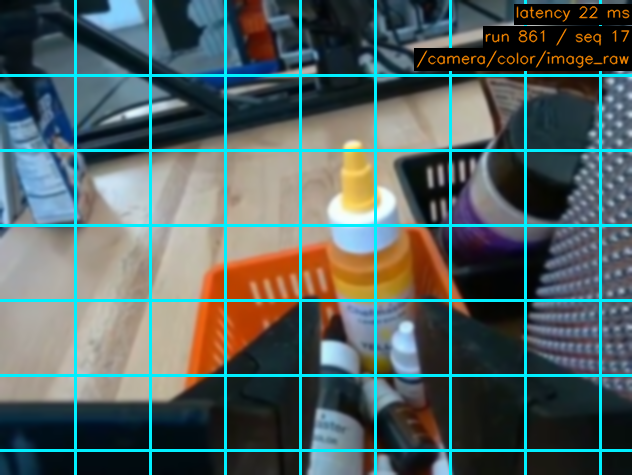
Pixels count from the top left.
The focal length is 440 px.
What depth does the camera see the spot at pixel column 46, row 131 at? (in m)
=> 0.379 m.
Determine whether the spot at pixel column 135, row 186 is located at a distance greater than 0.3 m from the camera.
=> Yes.
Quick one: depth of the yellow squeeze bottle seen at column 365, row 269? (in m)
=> 0.171 m.
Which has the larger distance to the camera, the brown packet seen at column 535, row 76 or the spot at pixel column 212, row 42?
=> The spot at pixel column 212, row 42.
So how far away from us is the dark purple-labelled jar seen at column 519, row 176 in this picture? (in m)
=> 0.160 m.
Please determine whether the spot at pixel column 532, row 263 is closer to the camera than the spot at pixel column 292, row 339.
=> No.
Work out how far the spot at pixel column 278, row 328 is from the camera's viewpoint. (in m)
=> 0.085 m.
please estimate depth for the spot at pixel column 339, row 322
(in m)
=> 0.218 m.
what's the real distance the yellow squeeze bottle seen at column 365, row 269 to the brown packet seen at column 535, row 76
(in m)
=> 0.121 m.
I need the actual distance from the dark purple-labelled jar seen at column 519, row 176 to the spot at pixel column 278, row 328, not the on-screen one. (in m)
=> 0.119 m.
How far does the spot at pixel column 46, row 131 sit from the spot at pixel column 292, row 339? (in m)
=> 0.392 m.
